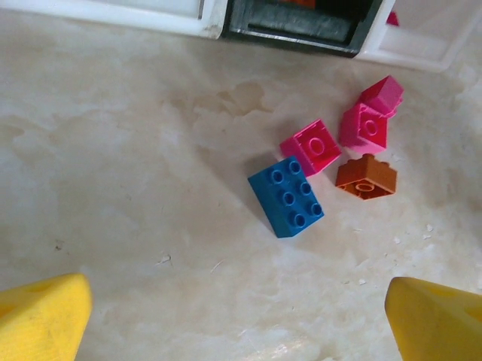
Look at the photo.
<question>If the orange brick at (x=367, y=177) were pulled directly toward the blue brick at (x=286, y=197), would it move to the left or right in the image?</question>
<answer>Left.</answer>
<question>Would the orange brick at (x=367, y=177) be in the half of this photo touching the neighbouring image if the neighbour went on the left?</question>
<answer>No.</answer>
